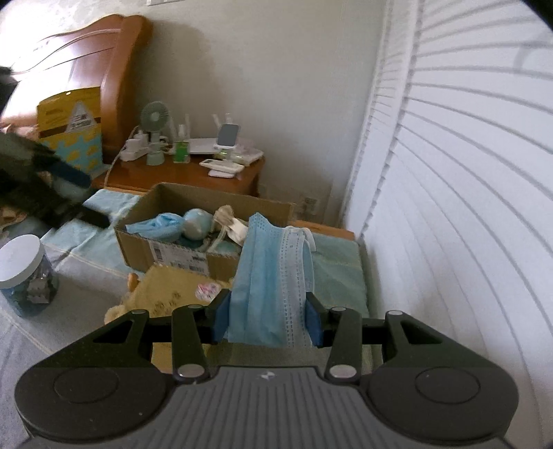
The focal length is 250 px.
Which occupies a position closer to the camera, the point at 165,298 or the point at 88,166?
the point at 165,298

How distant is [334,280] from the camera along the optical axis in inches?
13.80

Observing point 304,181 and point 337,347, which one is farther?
point 304,181

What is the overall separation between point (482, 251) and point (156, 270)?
11.81 inches

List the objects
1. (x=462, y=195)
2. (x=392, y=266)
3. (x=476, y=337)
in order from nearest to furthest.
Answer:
(x=476, y=337), (x=462, y=195), (x=392, y=266)

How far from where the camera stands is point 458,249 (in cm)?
17.4

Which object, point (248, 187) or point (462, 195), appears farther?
point (248, 187)

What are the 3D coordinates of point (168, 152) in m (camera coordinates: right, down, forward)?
(-0.360, -0.312, 0.860)

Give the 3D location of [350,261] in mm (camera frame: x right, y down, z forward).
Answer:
(132, 39, 396)

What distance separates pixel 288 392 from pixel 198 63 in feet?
3.410

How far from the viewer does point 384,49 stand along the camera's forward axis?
0.584 m

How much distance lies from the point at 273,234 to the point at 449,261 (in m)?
0.162

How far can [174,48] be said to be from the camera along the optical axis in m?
0.749

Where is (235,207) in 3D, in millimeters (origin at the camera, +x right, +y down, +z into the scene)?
(-49, -47, 393)

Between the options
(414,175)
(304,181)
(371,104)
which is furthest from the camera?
(304,181)

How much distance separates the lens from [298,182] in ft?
3.264

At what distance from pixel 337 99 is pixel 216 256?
2.539 feet

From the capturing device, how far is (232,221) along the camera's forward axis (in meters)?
0.366

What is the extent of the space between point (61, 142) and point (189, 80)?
0.532 m

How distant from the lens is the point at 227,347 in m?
0.253

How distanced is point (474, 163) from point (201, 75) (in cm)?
94.8

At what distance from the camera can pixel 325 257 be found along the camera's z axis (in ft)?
1.309

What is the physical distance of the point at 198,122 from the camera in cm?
91.3
